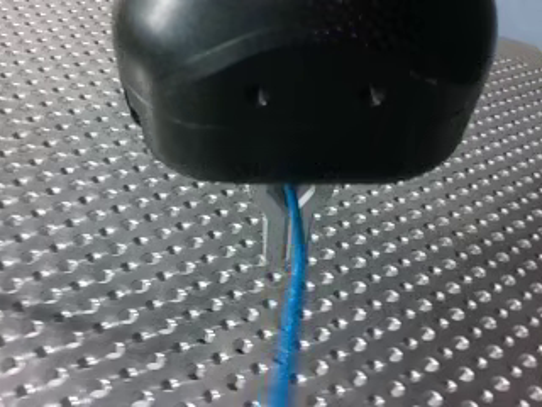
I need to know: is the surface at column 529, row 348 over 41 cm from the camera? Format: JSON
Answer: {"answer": false}
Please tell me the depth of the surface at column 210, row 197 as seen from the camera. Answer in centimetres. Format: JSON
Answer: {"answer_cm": 33.5}
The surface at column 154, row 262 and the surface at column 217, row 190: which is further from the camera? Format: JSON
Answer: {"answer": "surface at column 217, row 190"}
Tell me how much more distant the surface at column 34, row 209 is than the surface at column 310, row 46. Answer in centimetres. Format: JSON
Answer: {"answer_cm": 21.8}
